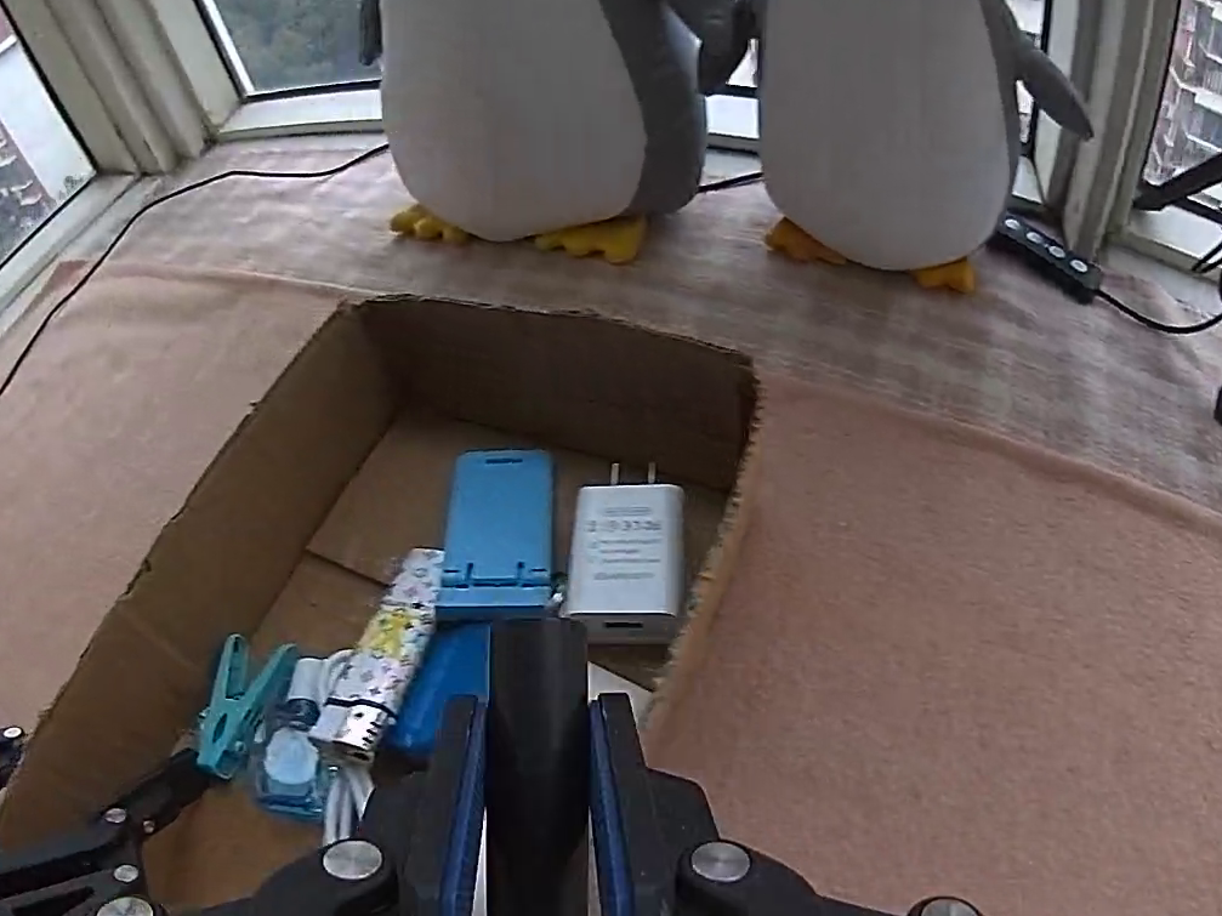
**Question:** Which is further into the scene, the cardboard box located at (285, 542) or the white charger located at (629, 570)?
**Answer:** The cardboard box, by depth.

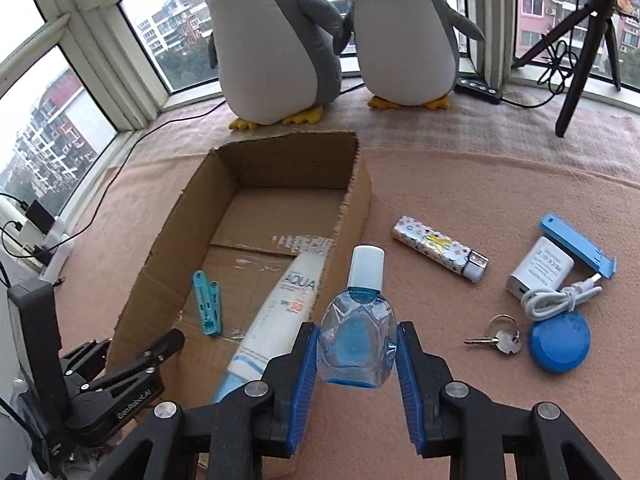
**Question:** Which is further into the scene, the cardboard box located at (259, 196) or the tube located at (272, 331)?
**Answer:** The cardboard box, by depth.

